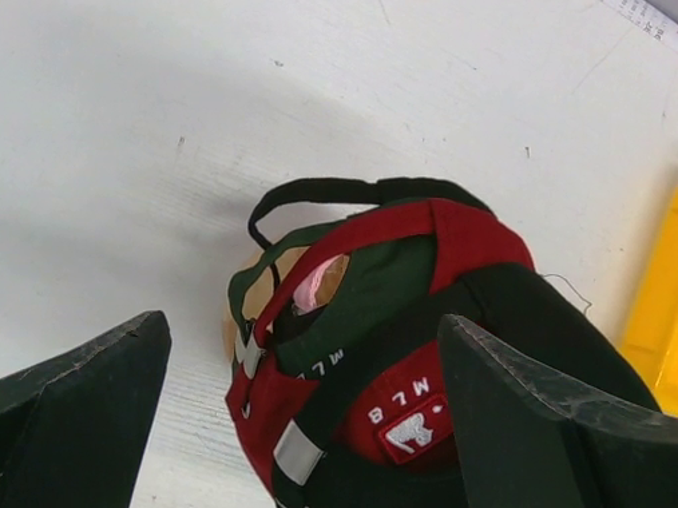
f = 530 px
Is point 484,387 nearer than 0.2 m to the camera or not?
1) Yes
2) No
1) Yes

I want the one farther from the camera, point 421,239 or point 228,313.
1) point 421,239
2) point 228,313
2) point 228,313

Of point 667,276 and point 265,222, which lies nearer to the camera?
1) point 667,276
2) point 265,222
2) point 265,222

